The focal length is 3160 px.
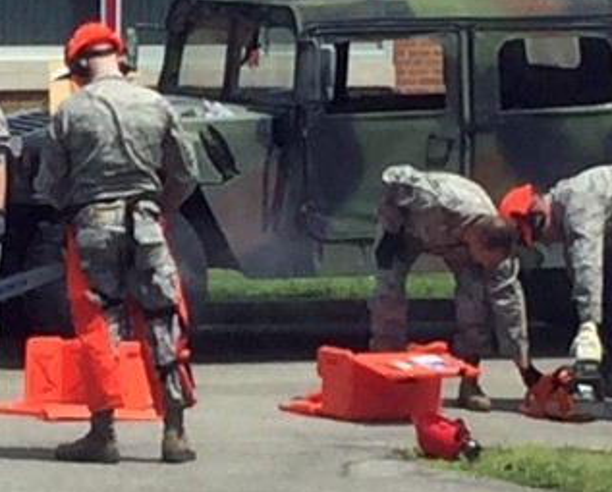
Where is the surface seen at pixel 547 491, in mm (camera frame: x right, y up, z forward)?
(917, -932, 12012)

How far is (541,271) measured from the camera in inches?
661

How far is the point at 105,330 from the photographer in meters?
12.6

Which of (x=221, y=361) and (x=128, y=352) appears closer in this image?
(x=128, y=352)

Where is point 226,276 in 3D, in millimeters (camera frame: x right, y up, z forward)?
(-459, -179, 18351)

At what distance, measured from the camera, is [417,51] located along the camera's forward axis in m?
16.3

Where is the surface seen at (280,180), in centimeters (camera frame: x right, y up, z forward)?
(-13, 33, 1595)

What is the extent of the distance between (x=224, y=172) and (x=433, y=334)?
82.9 inches

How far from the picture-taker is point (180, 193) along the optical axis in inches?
500

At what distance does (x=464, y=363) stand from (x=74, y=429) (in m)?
1.81

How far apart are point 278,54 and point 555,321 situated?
7.63 feet

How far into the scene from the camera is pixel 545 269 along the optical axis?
16.6 metres

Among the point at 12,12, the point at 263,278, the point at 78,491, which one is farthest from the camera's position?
the point at 12,12

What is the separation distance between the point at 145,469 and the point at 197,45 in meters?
4.88

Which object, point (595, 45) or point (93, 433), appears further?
point (595, 45)

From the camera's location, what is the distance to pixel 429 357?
552 inches

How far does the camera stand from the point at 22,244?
16.1 m

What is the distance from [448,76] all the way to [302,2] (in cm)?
85

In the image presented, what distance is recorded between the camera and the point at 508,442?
13.6 metres

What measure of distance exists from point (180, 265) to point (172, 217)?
31 centimetres

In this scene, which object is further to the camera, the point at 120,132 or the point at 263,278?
the point at 263,278

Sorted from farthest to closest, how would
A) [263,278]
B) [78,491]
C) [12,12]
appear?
[12,12] > [263,278] > [78,491]

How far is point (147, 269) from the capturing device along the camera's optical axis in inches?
489
